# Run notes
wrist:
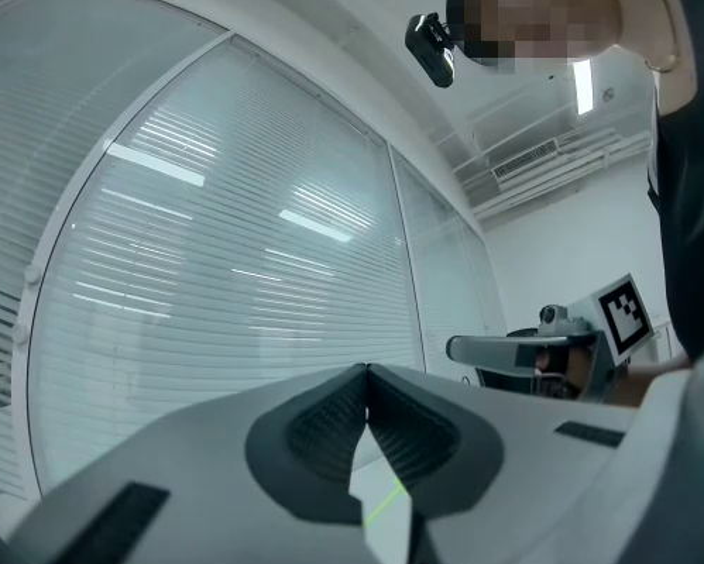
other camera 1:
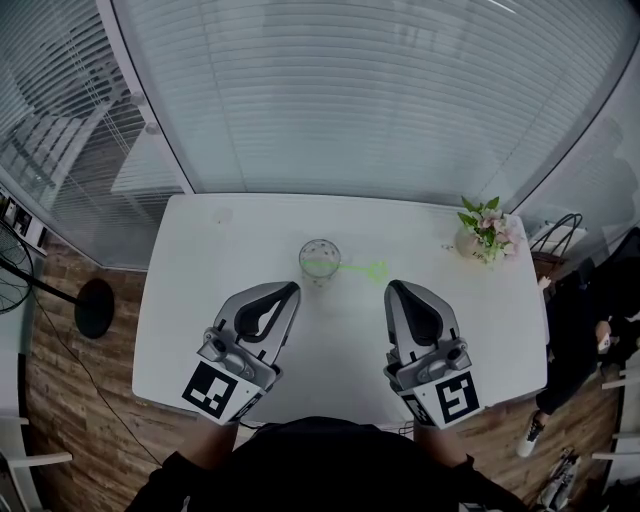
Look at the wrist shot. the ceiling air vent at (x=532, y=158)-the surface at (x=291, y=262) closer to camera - the surface at (x=291, y=262)
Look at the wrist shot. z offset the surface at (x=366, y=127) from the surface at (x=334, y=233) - 0.403 meters
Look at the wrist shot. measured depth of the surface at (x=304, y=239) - 0.597 meters
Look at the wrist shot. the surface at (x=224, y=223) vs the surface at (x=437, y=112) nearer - the surface at (x=224, y=223)
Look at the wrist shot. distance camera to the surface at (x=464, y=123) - 1.994 meters
